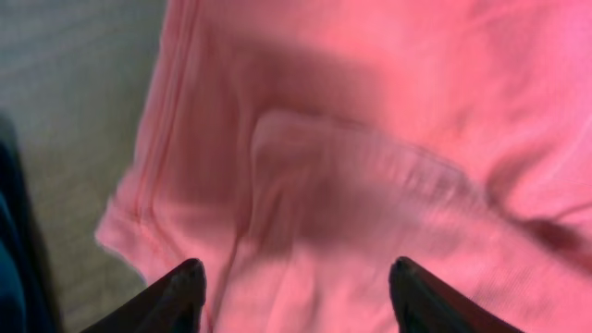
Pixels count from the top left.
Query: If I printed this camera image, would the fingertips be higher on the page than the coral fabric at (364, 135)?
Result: no
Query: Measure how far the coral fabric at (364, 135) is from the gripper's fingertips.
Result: 8.4 centimetres
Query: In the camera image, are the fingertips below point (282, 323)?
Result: no
